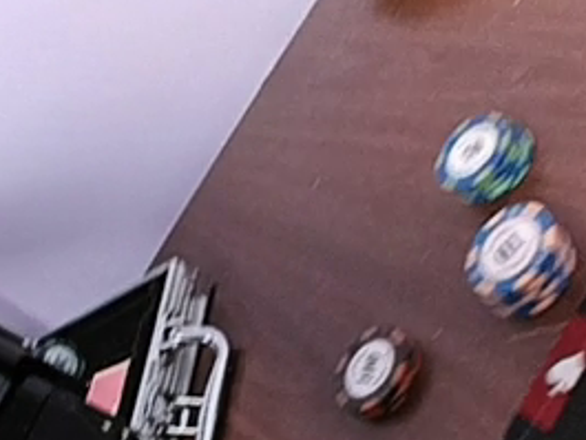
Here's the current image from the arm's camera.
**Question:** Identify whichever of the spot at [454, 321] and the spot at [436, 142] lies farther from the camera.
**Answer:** spot at [436, 142]

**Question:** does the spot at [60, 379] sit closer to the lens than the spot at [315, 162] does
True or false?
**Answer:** true

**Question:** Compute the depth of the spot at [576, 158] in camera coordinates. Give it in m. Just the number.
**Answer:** 0.31

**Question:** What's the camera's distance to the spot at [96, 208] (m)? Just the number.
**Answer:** 0.61

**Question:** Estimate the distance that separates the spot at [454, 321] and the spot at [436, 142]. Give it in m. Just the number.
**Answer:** 0.11

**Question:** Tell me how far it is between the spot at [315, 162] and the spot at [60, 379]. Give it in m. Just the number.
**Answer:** 0.27

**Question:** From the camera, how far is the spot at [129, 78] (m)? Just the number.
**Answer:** 0.60

